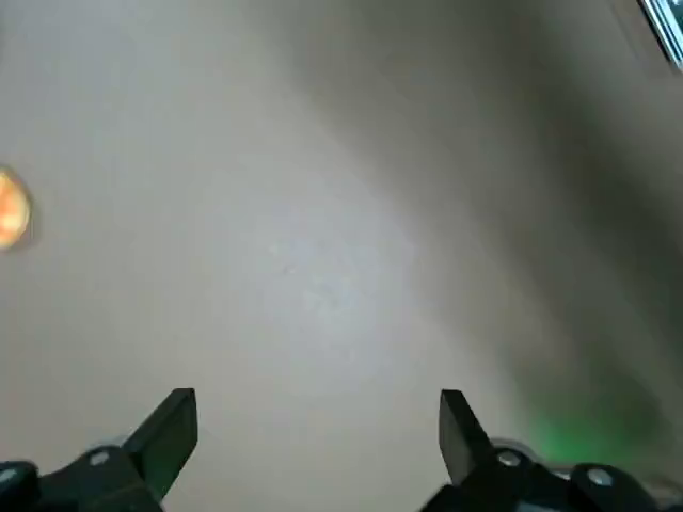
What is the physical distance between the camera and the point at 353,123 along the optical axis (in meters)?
0.49

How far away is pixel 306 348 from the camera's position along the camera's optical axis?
0.57m

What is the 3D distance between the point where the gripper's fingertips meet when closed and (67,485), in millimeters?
84

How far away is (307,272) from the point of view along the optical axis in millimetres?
543

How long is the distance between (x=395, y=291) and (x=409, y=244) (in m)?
0.07

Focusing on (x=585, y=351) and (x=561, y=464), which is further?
(x=561, y=464)

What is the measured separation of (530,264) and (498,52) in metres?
0.26

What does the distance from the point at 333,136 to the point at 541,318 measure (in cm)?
37.5

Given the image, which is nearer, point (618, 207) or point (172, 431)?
point (172, 431)

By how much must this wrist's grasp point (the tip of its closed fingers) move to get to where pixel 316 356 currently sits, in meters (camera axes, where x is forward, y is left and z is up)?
(0.423, 0.029, -0.082)

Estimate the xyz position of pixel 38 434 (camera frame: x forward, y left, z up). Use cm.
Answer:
(60.3, 44.7, -25.4)

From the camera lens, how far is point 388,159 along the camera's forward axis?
0.50m

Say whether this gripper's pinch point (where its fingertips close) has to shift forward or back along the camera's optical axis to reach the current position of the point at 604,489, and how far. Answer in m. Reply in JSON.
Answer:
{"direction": "back", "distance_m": 0.070}

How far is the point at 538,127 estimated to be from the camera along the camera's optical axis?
1.630 ft

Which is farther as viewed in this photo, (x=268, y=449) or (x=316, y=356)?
(x=268, y=449)

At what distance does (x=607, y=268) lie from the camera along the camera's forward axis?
21.75 inches

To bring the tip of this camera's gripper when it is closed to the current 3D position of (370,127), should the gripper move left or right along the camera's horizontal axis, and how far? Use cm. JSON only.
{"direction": "right", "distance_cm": 4.1}

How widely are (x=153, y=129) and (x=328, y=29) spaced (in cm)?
23.3

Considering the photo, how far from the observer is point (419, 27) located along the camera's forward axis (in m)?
0.46

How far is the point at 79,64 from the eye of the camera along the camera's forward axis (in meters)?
0.46

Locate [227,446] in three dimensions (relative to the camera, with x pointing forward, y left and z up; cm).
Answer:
(62.0, 17.4, -27.8)

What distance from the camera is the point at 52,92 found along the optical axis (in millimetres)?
470

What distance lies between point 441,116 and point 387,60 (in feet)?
0.29

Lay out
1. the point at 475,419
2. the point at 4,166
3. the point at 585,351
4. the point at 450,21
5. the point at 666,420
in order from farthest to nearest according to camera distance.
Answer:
the point at 666,420 → the point at 585,351 → the point at 4,166 → the point at 450,21 → the point at 475,419

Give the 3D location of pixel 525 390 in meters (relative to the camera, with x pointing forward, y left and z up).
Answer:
(0.606, -0.268, -0.190)

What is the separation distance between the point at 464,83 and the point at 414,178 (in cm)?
12.2

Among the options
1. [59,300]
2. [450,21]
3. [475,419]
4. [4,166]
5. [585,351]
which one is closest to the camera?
[475,419]
